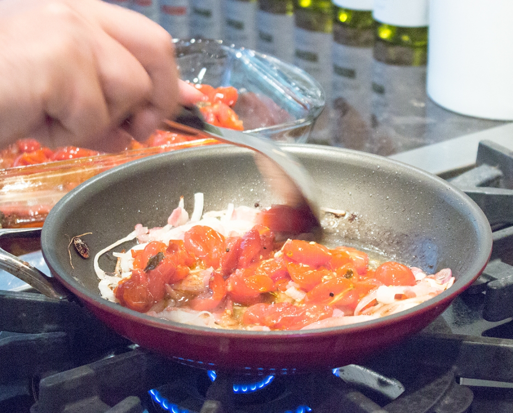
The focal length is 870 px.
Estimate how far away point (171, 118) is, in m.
0.44
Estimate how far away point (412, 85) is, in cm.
78.6
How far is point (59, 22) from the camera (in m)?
0.39
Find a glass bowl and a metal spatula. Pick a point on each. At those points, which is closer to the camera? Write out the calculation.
Glass bowl: at (257, 86), depth ≈ 70.0 cm
Metal spatula: at (274, 173), depth ≈ 48.9 cm
Compare the depths: 48.9 < 70.0
Closer to the camera: metal spatula
